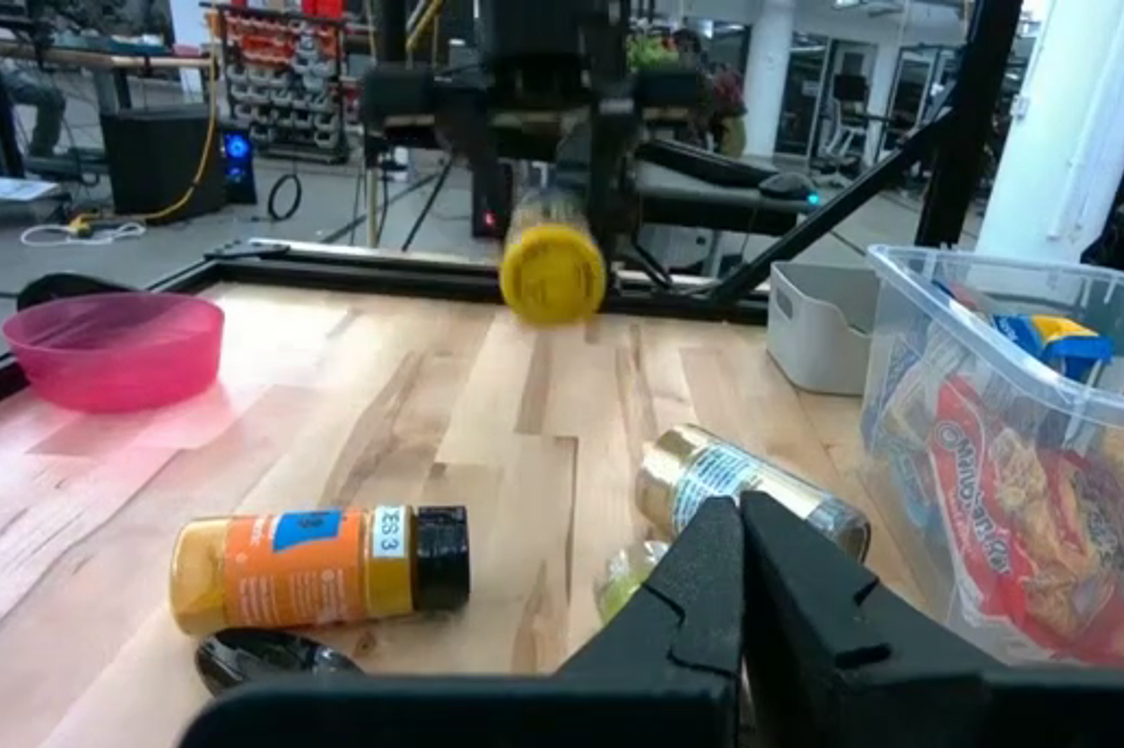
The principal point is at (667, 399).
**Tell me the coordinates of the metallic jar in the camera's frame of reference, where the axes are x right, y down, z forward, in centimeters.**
[1.4, 3.7, 36.0]

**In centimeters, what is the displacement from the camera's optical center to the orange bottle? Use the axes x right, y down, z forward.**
[-13.9, 6.6, 27.8]

